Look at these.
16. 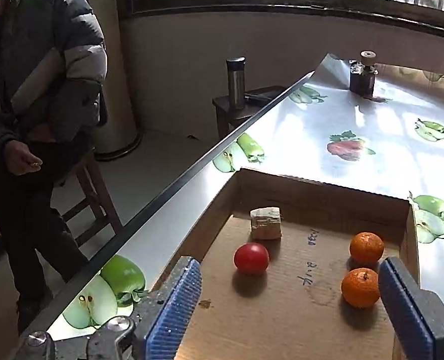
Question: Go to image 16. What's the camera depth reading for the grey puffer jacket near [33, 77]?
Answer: About 761 mm

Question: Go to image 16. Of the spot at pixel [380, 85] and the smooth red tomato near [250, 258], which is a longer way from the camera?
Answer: The spot at pixel [380, 85]

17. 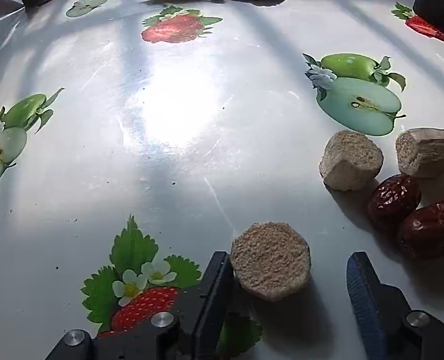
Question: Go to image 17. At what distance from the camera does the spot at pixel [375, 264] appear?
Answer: About 121 mm

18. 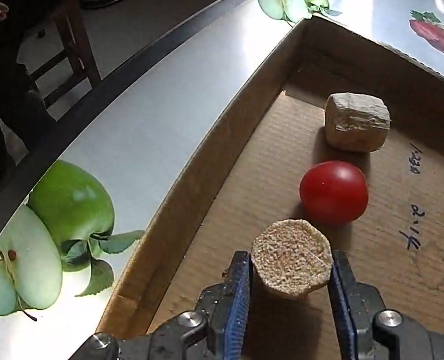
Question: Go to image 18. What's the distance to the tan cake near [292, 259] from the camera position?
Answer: About 107 mm

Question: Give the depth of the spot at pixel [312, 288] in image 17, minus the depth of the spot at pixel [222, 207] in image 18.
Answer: -32 mm

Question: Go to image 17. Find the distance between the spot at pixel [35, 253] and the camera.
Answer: About 142 mm

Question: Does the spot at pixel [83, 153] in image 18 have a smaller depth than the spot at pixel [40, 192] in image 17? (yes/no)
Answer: Yes

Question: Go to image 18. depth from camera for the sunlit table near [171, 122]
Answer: About 160 mm

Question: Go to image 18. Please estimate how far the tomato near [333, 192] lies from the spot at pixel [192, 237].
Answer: About 68 mm

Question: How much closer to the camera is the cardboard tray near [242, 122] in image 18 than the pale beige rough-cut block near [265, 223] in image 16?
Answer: 142 mm

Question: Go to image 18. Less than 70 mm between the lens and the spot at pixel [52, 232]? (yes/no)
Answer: No

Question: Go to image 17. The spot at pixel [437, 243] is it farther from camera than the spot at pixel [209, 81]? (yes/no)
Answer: No

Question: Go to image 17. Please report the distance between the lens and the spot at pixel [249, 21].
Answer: About 253 mm

